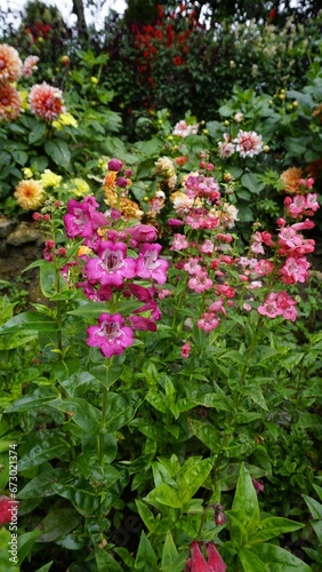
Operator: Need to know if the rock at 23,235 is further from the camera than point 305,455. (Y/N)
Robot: Y
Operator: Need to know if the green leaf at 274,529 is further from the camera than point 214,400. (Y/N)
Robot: N
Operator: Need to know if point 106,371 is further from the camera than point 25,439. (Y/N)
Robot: N
